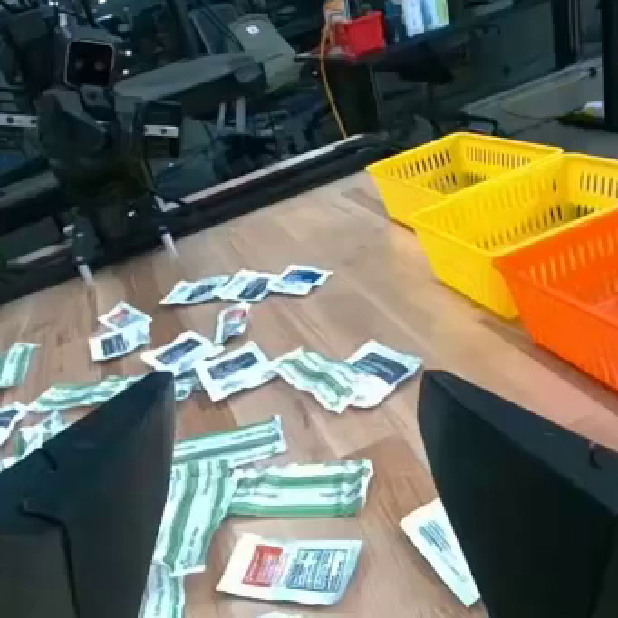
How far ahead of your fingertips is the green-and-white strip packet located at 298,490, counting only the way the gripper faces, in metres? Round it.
roughly 0.16 m
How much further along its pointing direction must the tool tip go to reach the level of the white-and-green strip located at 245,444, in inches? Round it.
roughly 8 in
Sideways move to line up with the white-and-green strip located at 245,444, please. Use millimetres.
left 15 mm
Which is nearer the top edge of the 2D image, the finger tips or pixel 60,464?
the finger tips
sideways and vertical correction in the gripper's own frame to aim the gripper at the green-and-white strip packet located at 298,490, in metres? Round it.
right 0.01 m, down 0.15 m
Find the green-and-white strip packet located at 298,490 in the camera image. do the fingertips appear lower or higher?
higher
